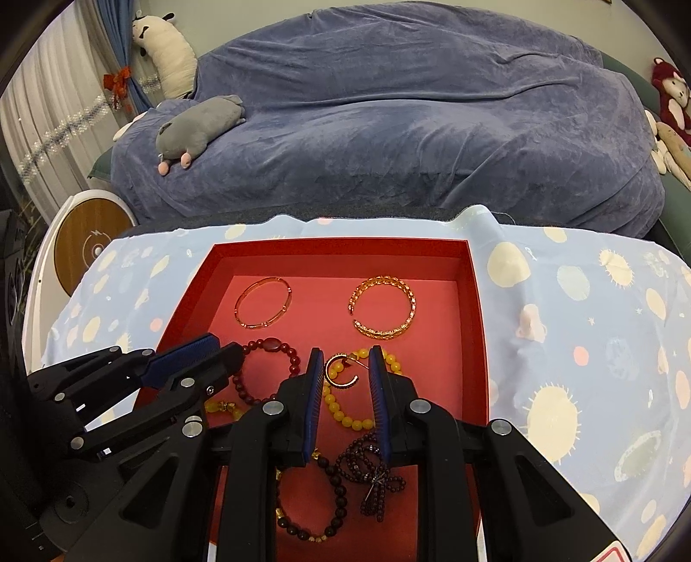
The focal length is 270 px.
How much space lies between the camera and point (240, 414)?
18.3 cm

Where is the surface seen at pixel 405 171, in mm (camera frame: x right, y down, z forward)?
(154, -315, 646)

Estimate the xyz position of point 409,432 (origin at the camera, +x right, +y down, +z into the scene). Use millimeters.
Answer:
(19, 42, 71)

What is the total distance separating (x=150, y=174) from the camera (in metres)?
0.792

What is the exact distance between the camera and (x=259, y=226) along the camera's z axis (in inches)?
13.28

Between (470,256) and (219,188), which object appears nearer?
(470,256)

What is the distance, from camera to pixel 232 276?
0.280 meters

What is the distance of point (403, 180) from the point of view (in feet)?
2.187

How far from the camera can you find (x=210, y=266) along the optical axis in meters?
0.244

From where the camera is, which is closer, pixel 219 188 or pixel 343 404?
pixel 343 404

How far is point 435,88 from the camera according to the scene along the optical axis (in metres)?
0.747

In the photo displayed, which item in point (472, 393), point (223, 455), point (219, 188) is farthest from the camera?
point (219, 188)

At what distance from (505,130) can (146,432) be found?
0.909 metres

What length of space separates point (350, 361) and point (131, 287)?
1.196ft

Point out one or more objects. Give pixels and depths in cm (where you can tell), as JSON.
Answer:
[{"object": "yellow bead bracelet", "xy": [346, 411]}, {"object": "round wooden disc", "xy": [89, 247]}, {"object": "knotted dark bead string", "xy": [372, 471]}, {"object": "dark bead bracelet", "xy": [324, 510]}, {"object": "red tray", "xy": [341, 253], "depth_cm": 23.2}]

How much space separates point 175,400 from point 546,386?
222mm

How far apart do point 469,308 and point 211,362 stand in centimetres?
16.9

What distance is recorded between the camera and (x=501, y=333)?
188 mm
